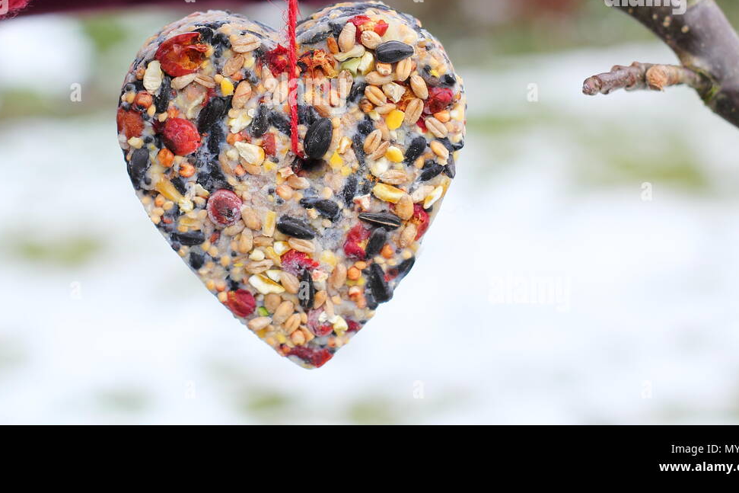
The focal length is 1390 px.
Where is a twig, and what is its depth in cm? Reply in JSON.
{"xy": [642, 78], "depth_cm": 37.0}
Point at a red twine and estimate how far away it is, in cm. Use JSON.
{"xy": [291, 27], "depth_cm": 36.4}
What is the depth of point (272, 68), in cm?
37.3
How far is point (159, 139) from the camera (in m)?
0.369
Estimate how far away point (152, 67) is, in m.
0.366
